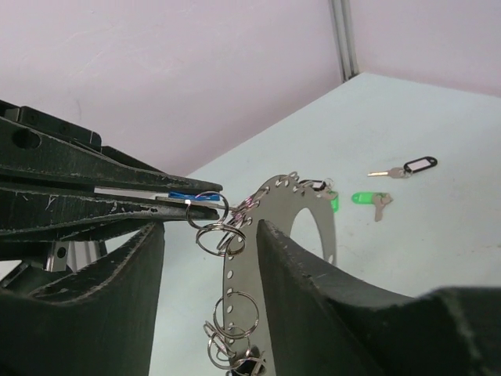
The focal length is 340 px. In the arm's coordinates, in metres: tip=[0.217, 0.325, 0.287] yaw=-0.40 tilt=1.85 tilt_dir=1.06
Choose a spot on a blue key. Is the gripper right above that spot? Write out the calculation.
Blue key: pixel (184, 196)
Going straight down, the gripper lands at: (235, 275)
Offset right in the image ≈ -0.005 m
Offset up in the image ≈ 0.003 m
Image right, in the arm's axes = (cos(yaw), sin(yaw)) = (cos(-0.40), sin(-0.40)) = (0.921, -0.389)
Image up, in the arm's axes = (-sin(yaw), cos(yaw)) = (0.389, 0.921)
Move = offset right × image right + offset up × image up = -0.005 × (0.921, -0.389) + 0.003 × (0.389, 0.921) = (-0.003, 0.005) m
Target = tip + move = (0.217, 0.325) + (-0.003, 0.005) = (0.214, 0.330) m
Length of the move = √((-0.003)² + 0.005²) = 0.006 m
Lined up (within 0.02 m)? 0.006 < 0.02, so yes
